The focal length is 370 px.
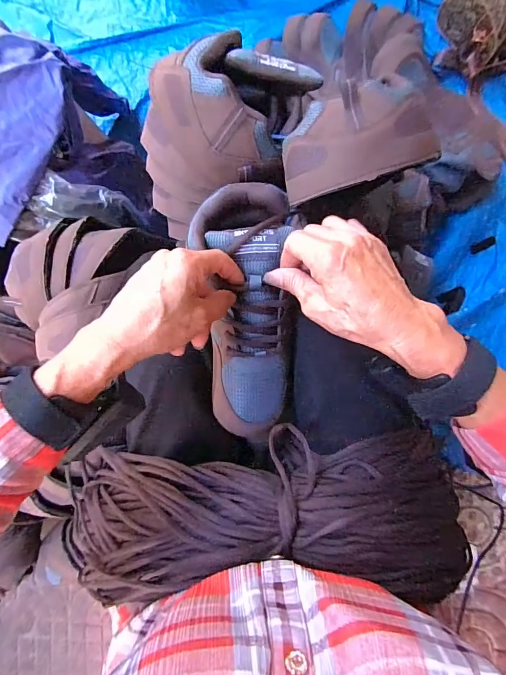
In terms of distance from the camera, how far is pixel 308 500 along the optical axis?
1.002 feet

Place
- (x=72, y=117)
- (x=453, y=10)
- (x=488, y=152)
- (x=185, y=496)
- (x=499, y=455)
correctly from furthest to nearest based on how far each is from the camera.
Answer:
(x=453, y=10) > (x=488, y=152) > (x=72, y=117) > (x=185, y=496) > (x=499, y=455)

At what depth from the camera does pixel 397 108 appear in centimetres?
29.1

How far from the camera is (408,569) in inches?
12.43

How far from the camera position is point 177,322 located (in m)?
0.257

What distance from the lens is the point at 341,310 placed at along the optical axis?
0.258m

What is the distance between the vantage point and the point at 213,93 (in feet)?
1.022

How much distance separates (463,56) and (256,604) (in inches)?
38.27

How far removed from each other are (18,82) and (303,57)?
1.575 ft

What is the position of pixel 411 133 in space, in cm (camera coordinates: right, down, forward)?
(12.9, -16.5, 29.7)

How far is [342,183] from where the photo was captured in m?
0.303

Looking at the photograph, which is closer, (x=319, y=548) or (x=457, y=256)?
(x=319, y=548)

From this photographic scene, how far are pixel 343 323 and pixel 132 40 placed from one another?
3.118ft

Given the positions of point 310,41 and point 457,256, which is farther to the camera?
point 457,256

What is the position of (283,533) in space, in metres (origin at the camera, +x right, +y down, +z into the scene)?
(0.025, 0.162, 0.302)

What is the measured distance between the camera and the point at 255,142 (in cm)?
33.1

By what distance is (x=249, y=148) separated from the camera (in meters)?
0.334

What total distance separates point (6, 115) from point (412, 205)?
0.622m

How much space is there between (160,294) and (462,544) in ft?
1.202

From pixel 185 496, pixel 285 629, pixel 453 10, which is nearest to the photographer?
pixel 285 629

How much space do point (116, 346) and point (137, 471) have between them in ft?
0.598

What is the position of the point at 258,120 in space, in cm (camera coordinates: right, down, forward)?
(0.5, -19.0, 32.0)
